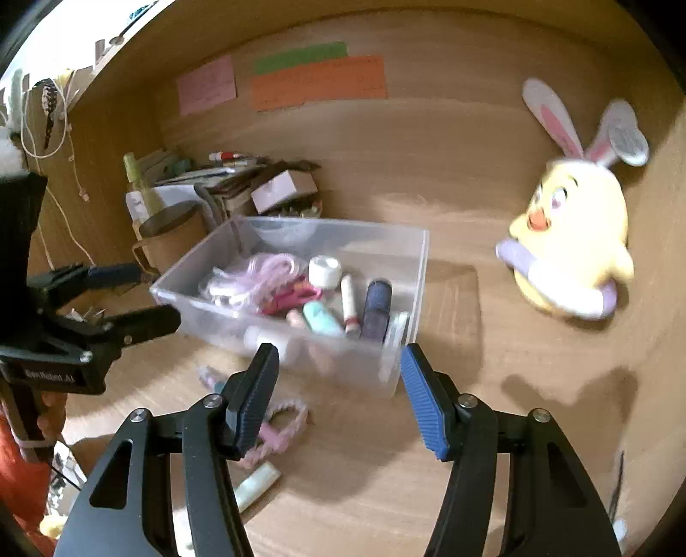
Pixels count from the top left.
In a top-to-bottom list of what's in the photo, would the dark bottle @ 377,309 be placed after the pale tube @ 257,479?
No.
Suppose the wrist-camera picture is spun 180 degrees. Of the pale tube @ 257,479 or the dark bottle @ 377,309, which ends up closer to the image's top?
The pale tube.
If an ultrasonic sensor beside the lens pinged both, which echo would return first: the pale tube @ 257,479 or the dark bottle @ 377,309?
The pale tube.
If the arm drove the camera straight at either of the pale tube @ 257,479 or the white roll at the same speed, which would leave less time to stop before impact?
The pale tube.
